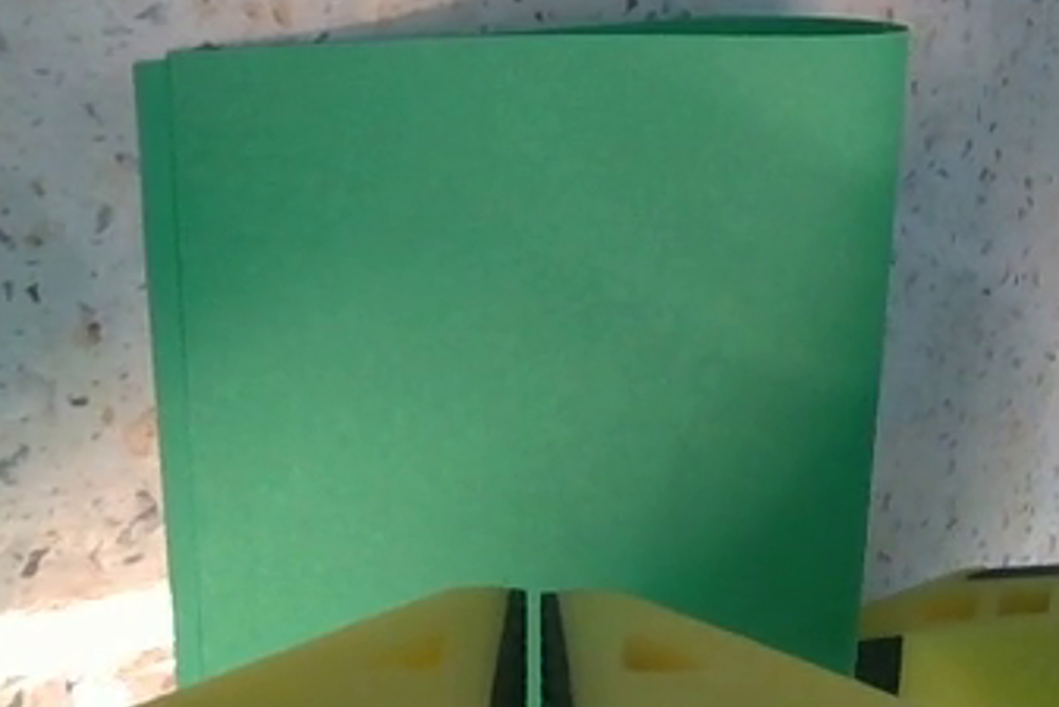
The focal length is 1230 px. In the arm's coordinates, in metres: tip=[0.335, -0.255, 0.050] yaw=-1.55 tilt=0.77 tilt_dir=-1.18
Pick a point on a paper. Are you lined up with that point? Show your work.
Paper: at (520, 325)
Spot straight below the gripper: (300, 494)
Error right in the image ≈ 0.022 m
Error up in the image ≈ 0.014 m
Image right, in the arm's axes = (cos(yaw), sin(yaw)) = (cos(-1.55), sin(-1.55)) = (0.021, -1.000)
Image up, in the arm's axes = (-sin(yaw), cos(yaw)) = (1.000, 0.021)
Move = error right × image right + error up × image up = 0.022 × (0.021, -1.000) + 0.014 × (1.000, 0.021) = (0.014, -0.022) m
Target = tip + move = (0.335, -0.255) + (0.014, -0.022) = (0.349, -0.277) m
Length of the move = √(0.014² + (-0.022)²) = 0.026 m
Lined up (within 0.02 m)? 0.026 ≥ 0.02, so no
